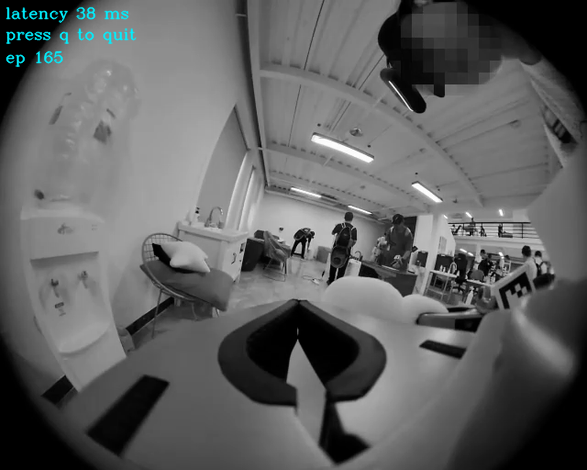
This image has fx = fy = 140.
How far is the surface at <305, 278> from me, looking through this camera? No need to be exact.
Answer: Somewhere near 294 cm.
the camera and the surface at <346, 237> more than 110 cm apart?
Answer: Yep
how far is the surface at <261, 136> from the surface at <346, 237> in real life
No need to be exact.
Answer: My estimate is 255 cm.
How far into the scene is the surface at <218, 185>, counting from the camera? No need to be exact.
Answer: Estimated at 185 cm.
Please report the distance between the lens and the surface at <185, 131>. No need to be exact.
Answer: The surface at <185, 131> sits about 72 cm away.
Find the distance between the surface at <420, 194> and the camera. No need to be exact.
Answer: Maybe 311 cm.
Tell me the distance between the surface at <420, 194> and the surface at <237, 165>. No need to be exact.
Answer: Around 479 cm, point to point.
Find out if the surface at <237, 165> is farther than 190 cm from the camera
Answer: Yep
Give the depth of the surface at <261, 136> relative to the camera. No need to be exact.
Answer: Close to 231 cm.
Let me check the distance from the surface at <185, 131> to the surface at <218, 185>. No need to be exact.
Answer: It's about 117 cm.
